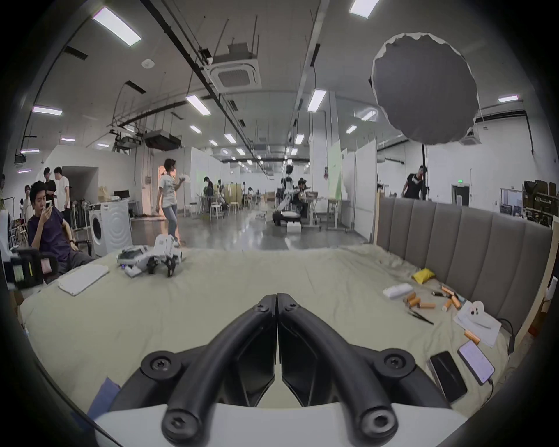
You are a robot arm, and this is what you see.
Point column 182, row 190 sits 6.13 m from the camera.
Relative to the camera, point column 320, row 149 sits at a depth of 5.51 m.
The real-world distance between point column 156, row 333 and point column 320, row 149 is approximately 6.28 m.
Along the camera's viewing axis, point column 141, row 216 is 5.32 m out.
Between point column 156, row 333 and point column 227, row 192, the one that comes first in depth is point column 156, row 333.
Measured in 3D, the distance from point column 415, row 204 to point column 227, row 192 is 6.54 m.
